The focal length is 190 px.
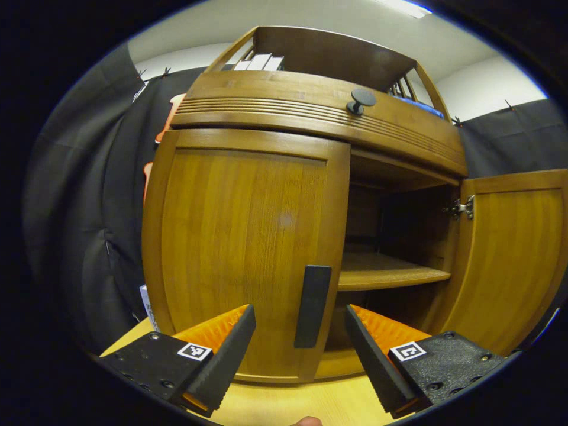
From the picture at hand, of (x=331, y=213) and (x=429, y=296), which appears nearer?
(x=331, y=213)

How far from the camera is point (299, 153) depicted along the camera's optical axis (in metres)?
0.226

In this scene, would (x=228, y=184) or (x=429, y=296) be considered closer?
(x=228, y=184)

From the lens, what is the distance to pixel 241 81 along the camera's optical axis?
0.232m

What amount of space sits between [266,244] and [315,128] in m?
0.182

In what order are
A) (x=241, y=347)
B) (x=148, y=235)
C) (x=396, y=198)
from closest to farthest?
1. (x=241, y=347)
2. (x=148, y=235)
3. (x=396, y=198)

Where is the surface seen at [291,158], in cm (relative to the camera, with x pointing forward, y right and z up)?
(22.6, 0.9, 7.7)

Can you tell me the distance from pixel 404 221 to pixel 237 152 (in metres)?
0.466

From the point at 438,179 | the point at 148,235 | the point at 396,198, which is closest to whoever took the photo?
the point at 148,235

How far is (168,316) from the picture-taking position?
0.683ft

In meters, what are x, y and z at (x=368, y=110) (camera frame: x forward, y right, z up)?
(0.238, 0.129, 0.188)

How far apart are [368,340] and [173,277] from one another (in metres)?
0.240

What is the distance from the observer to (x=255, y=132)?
0.222 metres

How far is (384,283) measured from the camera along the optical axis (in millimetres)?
245

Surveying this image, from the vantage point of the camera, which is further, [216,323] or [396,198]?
[396,198]

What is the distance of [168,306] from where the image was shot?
20.9 cm

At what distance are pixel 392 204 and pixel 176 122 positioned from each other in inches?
23.48

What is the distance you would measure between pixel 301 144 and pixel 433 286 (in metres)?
0.423

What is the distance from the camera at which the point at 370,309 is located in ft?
1.798

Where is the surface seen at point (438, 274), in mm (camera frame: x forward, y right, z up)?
(260, 299, -137)

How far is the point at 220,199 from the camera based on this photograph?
0.220 metres

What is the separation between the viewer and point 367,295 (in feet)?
1.927

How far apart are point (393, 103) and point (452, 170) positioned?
0.583 feet
